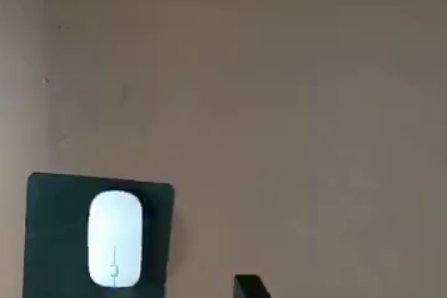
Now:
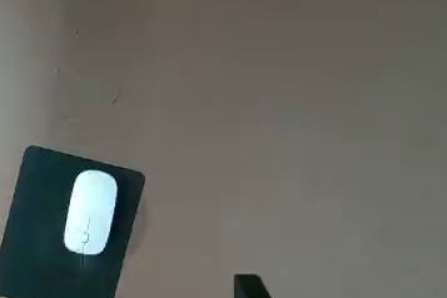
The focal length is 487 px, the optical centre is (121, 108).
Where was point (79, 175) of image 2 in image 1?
[95, 199]
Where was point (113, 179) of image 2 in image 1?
[135, 198]
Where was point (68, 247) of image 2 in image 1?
[97, 282]
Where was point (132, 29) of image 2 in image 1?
[125, 14]
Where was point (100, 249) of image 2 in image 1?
[135, 280]
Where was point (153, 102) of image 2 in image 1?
[167, 97]
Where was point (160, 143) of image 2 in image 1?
[185, 145]
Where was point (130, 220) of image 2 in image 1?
[165, 241]
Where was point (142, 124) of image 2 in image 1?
[158, 127]
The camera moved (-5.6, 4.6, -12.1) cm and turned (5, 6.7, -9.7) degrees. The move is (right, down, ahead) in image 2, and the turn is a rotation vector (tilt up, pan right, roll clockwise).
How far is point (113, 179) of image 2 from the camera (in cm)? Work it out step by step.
Same point in image 1: (135, 198)
Lens distortion: small
With the camera's turn undone = (135, 198) rotated by (-5, -6.7, 9.7) degrees = (58, 239)
Parallax in y = 239 - 179 = 60 px
Pixels from centre = 239 - 108 = 131 px
Depth = (focal length * move down - pixels from centre * move ahead) / parallax = (487 * 4.6 - 131 * (-12.1)) / 60 = (2240.2 - (-1585.1)) / 60 = 3825.3 / 60 = 63.8 cm
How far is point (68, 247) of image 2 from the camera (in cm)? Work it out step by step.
Same point in image 1: (97, 282)
Lens distortion: small
With the camera's turn undone = (97, 282) rotated by (-5, -6.7, 9.7) degrees = (3, 323)
Parallax in y = 323 - 247 = 76 px
Pixels from centre = 323 - 108 = 215 px
Depth = (focal length * move down - pixels from centre * move ahead) / parallax = (487 * 4.6 - 215 * (-12.1)) / 76 = (2240.2 - (-2601.5)) / 76 = 4841.7 / 76 = 63.7 cm
